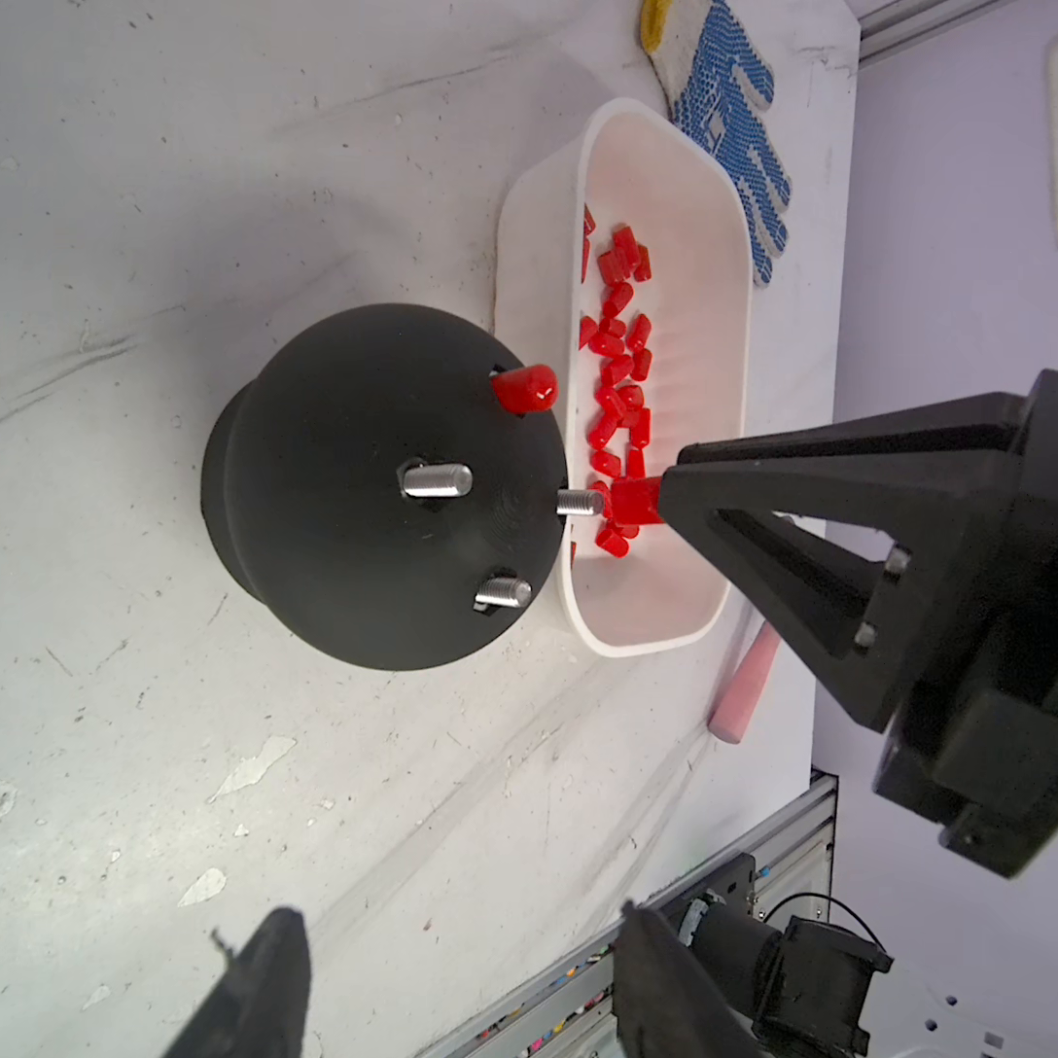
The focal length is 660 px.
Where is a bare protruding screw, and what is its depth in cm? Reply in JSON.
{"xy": [446, 479], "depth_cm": 17.2}
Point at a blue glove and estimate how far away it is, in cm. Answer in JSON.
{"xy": [713, 70], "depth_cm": 45.0}
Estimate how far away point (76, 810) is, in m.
0.228
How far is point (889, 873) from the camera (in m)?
0.717
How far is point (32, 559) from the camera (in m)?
0.213
